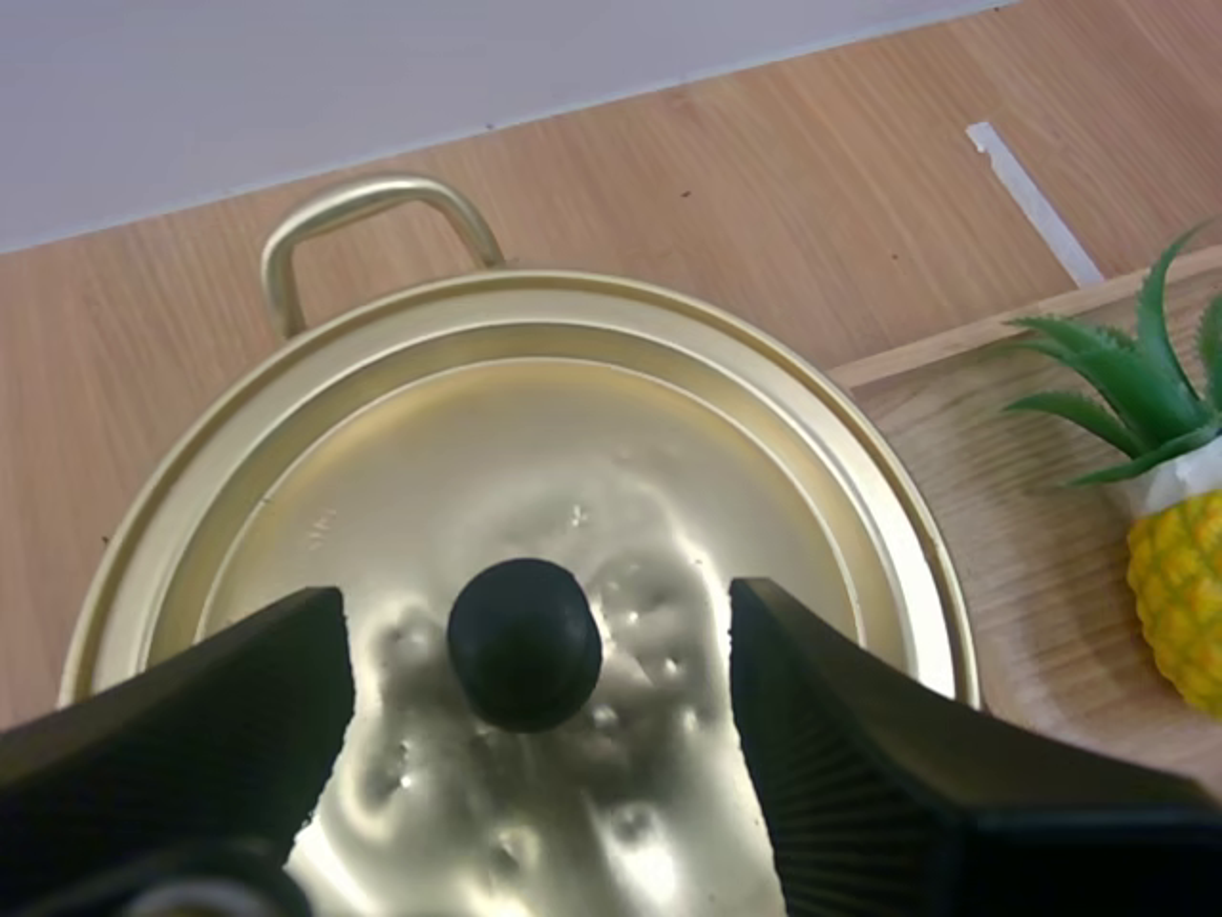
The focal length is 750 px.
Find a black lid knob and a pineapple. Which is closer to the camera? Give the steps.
Black lid knob: pixel (524, 644), depth: about 11.7 cm
Pineapple: pixel (1173, 574), depth: about 18.5 cm
Compare the depths: 11.7 < 18.5
Closer: black lid knob
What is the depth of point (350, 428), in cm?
16.5
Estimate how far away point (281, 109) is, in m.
0.264
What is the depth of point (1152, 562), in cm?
19.2
